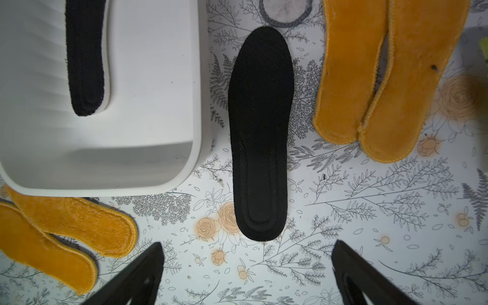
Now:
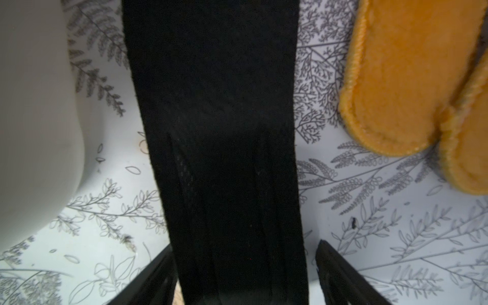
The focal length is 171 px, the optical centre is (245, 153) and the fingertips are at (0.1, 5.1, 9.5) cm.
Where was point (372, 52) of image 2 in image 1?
[324, 101]
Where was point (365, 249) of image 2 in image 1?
[331, 191]
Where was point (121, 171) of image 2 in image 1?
[220, 150]
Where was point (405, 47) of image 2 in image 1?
[337, 99]
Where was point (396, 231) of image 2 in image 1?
[347, 182]
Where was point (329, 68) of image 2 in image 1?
[309, 107]
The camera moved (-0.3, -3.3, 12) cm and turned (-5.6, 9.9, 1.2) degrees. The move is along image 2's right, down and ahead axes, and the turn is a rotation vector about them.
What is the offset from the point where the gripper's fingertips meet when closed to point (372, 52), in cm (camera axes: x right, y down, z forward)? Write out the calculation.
In image 1: (324, 101)
Lens distortion: small
With the camera's turn undone = (324, 101) rotated by (5.6, -9.9, -1.2) degrees = (291, 85)
Parallax in x = 291 − 372 = -81 px
Pixels from centre = 291 − 245 = 46 px
Depth = (focal length × move right − pixels from centre × move ahead) ÷ parallax = (171 × (-0.3) − 46 × 12) ÷ (-81) = (-51.3 − 552) ÷ (-81) = -603.3 ÷ (-81) = 7.4 cm
Right of the camera ≈ 5.5 cm
Down from the camera ≈ -4.1 cm
Offset = (right, down, depth) − fingertips = (5.5, -4.1, 7.4) − (0.1, 5.1, 9.5) = (5.4, -9.2, -2.1) cm
Would closing now pinch that exact spot? no
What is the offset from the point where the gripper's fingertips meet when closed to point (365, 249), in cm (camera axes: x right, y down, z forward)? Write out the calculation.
In image 1: (331, 191)
Lens distortion: small
With the camera's turn undone = (331, 191) rotated by (5.6, -9.9, -1.2) degrees = (296, 170)
Parallax in y = 170 − 249 = -79 px
Pixels from centre = 170 − 153 = 17 px
Depth = (focal length × move down − pixels from centre × move ahead) ÷ parallax = (171 × (-3.3) − 17 × 12) ÷ (-79) = (-564.3 − 204) ÷ (-79) = -768.3 ÷ (-79) = 9.7 cm
Right of the camera ≈ 6.9 cm
Down from the camera ≈ 5.1 cm
Offset = (right, down, depth) − fingertips = (6.9, 5.1, 9.7) − (0.1, 5.1, 9.5) = (6.8, 0.0, 0.2) cm
Would closing now pinch that exact spot? no
